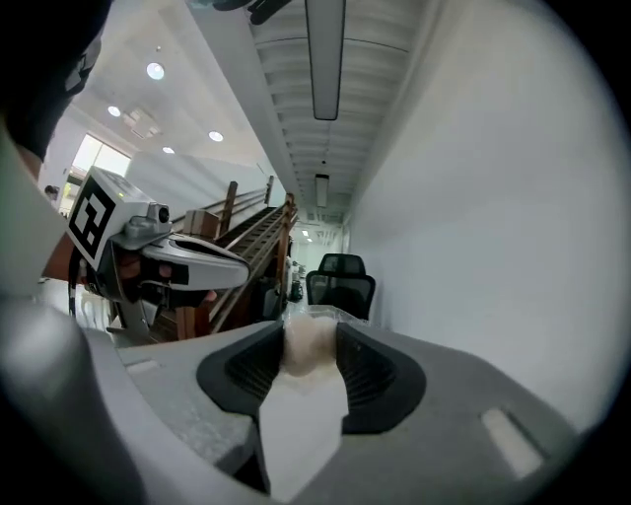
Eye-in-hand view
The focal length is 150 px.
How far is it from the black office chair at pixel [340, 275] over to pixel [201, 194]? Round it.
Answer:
2.9 meters
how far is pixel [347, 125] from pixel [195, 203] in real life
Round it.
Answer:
2.7 meters
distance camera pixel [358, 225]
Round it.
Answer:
2.2 meters
